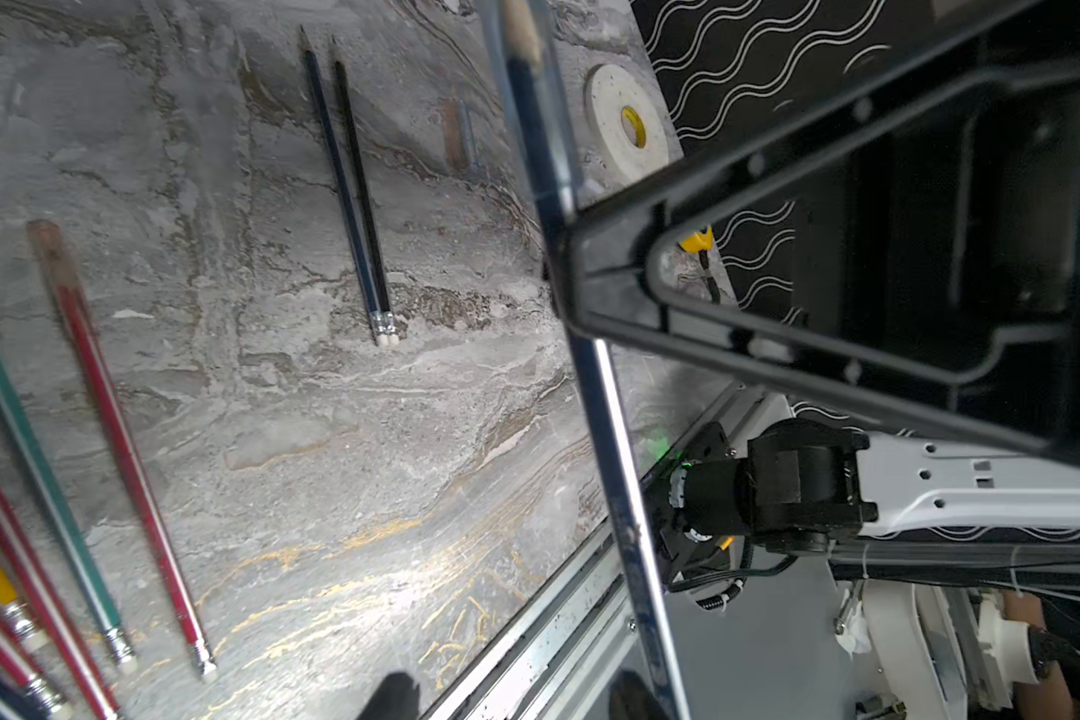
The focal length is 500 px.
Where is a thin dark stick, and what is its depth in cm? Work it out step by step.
Position in the image: (381, 317)
Edges: (331, 55), (387, 344)
Span in pixels = sqrt((387 - 331)^2 + (344 - 55)^2) = 294 px
Physical span: about 17.3 cm
Distance from the camera = focal length * physical span / span in pixels = 500 * 17.3 / 294 = 29.4 cm
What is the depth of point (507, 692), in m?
0.317
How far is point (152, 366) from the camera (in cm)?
22.5
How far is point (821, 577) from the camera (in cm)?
63.8
